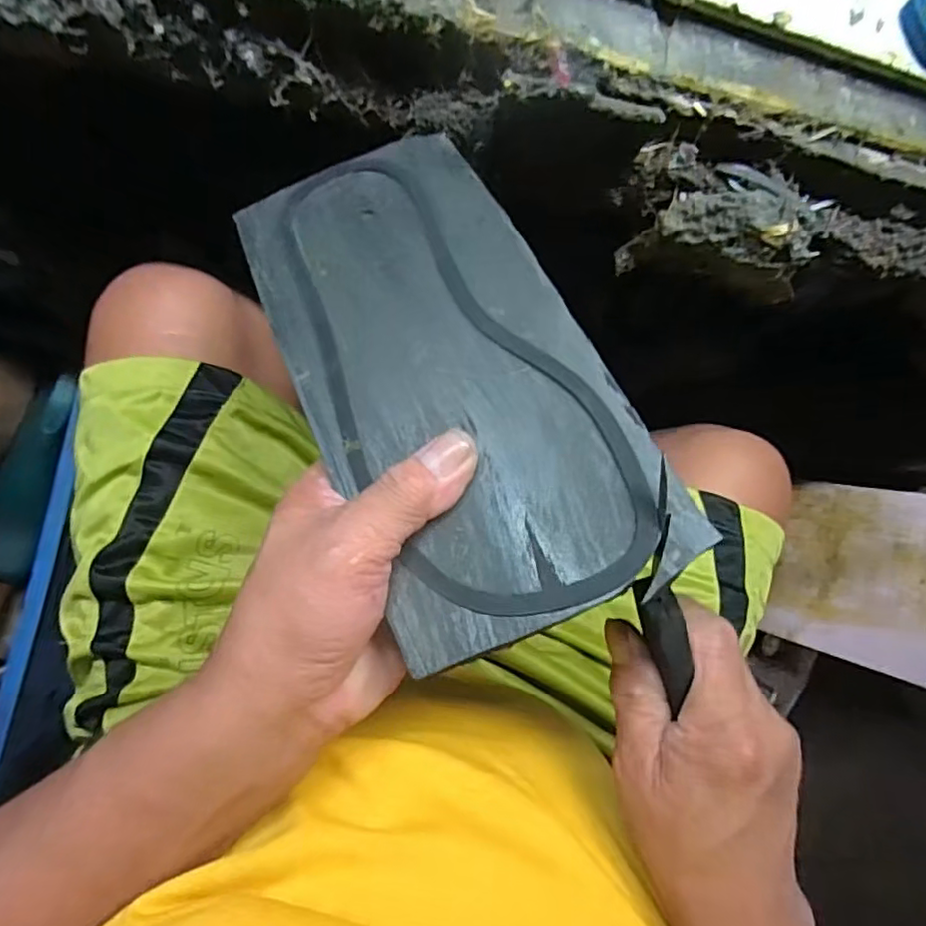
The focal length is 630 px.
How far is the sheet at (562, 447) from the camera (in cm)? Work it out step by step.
Endpoints: (380, 148), (569, 620)
Real size ≈ 22.1 cm
Size in the image = √((569 - 380)² + (620 - 148)²) = 508 px
Depth = focal length × real size / size in the image = 630 × 22.1 / 508 = 27.4 cm
